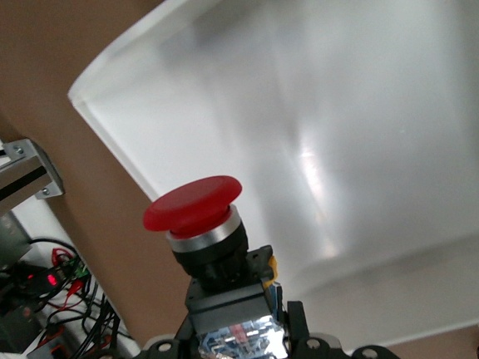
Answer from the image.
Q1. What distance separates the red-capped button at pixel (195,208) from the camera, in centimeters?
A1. Roughly 11.2 cm.

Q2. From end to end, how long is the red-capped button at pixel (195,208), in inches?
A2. around 1.5 in

